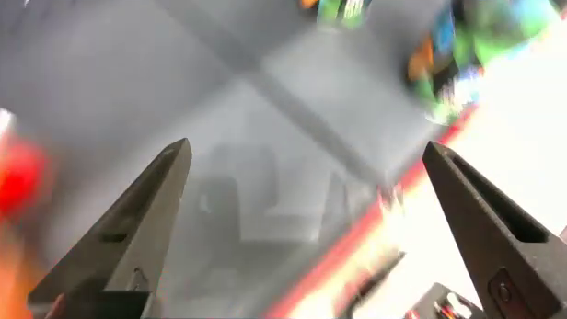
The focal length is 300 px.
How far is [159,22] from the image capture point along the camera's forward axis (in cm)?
27.0

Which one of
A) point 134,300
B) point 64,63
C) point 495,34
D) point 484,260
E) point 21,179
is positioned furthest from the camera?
point 64,63

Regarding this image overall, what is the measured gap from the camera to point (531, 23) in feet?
0.522

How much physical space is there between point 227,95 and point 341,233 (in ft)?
0.445

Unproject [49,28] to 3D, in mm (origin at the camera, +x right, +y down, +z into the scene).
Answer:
(-201, -113, 263)

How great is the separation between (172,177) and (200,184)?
0.106 metres

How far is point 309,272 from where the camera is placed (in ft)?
0.604

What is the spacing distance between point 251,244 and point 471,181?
131mm

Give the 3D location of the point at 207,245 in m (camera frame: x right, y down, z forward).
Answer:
(-0.048, 0.055, 0.191)

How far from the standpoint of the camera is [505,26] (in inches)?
6.49

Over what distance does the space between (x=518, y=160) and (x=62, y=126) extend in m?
0.350

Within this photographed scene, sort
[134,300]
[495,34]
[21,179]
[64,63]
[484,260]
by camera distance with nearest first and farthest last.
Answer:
[134,300] → [484,260] → [495,34] → [21,179] → [64,63]

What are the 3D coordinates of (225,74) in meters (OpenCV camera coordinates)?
(-0.047, -0.068, 0.247)

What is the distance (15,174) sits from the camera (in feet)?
0.688

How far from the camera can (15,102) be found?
23.3cm

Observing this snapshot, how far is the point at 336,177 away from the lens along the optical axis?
210mm

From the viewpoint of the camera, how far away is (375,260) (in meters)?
0.202

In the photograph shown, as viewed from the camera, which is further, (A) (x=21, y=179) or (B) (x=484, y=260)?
(A) (x=21, y=179)

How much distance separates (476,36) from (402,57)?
79mm

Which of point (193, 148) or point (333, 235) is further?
point (193, 148)

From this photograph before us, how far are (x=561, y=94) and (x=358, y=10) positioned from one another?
192 millimetres

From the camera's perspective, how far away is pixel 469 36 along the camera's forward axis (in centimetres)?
18.2

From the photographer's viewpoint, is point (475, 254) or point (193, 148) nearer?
point (475, 254)
